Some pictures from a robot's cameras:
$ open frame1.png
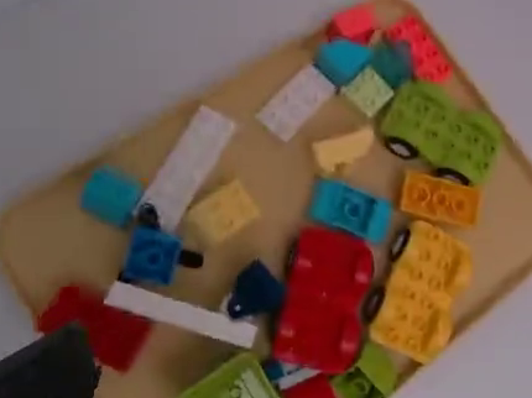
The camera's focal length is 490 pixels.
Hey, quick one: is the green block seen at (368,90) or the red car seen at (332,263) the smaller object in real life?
The green block

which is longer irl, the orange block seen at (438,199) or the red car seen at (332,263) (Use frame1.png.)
The red car

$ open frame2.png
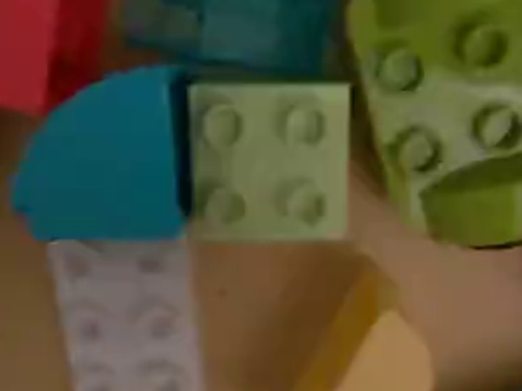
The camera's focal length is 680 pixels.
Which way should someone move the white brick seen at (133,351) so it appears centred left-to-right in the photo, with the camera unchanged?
Right

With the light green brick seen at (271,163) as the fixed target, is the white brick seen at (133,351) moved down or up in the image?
Up

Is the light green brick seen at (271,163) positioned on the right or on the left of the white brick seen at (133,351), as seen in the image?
Right

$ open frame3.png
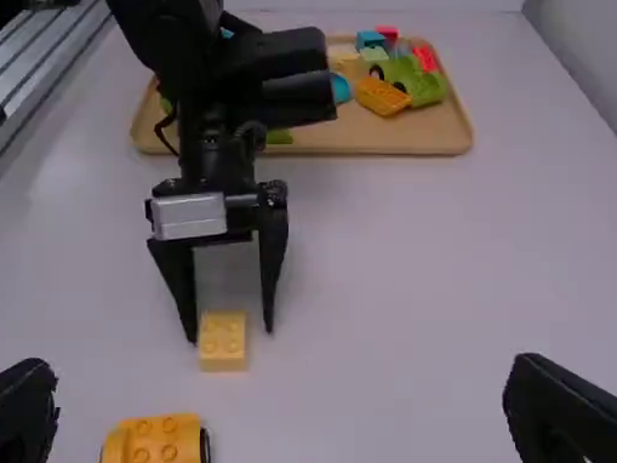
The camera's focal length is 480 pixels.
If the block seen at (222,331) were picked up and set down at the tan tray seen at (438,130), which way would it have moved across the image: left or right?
Right

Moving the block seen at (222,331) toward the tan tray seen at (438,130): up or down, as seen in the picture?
Up

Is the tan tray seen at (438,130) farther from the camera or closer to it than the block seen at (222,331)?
Farther

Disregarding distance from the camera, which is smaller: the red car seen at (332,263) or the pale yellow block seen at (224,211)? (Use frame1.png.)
The pale yellow block

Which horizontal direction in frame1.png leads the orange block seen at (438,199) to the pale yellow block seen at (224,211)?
Left

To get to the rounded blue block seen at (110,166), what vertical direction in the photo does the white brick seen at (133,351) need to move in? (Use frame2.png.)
Up

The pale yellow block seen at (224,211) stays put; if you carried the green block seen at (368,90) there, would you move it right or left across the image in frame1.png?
Left

